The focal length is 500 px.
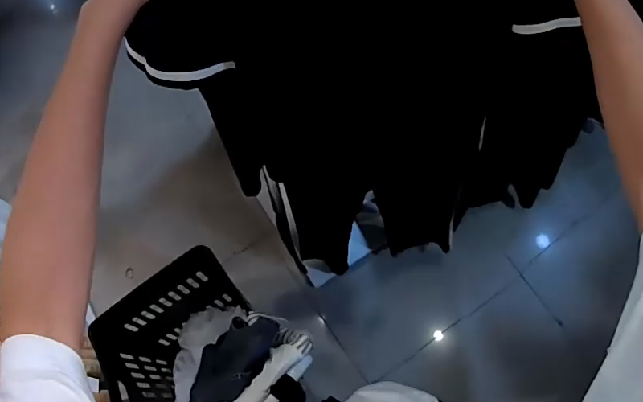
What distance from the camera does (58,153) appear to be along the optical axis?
274 mm

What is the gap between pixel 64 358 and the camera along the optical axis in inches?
9.73

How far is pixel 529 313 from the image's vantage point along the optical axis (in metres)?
1.44

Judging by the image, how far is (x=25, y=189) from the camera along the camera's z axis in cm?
27.1

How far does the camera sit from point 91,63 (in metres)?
0.29

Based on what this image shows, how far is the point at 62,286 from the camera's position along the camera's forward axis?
10.51 inches

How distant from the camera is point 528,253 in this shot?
149.5cm

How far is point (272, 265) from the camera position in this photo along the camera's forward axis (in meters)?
1.61

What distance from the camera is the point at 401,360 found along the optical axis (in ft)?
4.76
